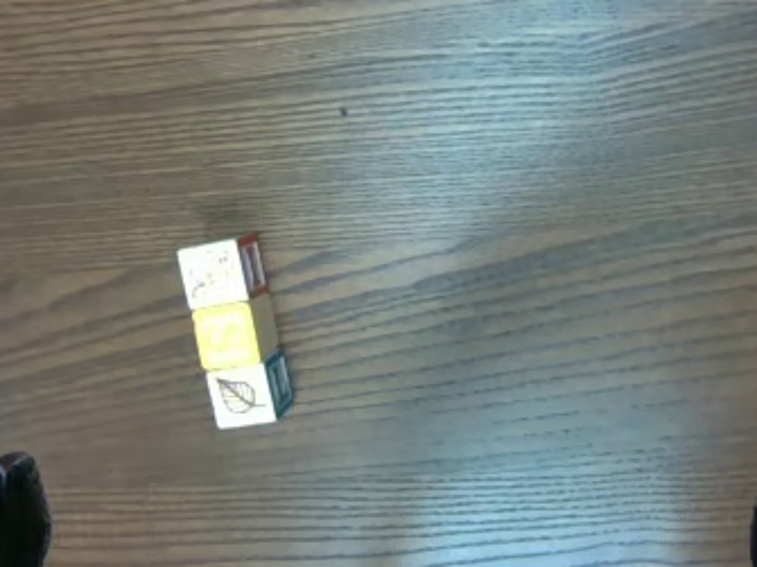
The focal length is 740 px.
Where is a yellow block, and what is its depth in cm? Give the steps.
Pixel: (233, 324)
Endpoints: (197, 342), (275, 326)
Size in pixels = sqrt((275 - 197)**2 + (342 - 326)**2) = 80 px
Physical size ~ 3.8 cm
Distance = focal length * physical size / size in pixels = 740 * 3.8 / 80 = 35.1 cm
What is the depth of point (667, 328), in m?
0.344
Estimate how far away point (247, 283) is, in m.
0.349
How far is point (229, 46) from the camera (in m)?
0.366
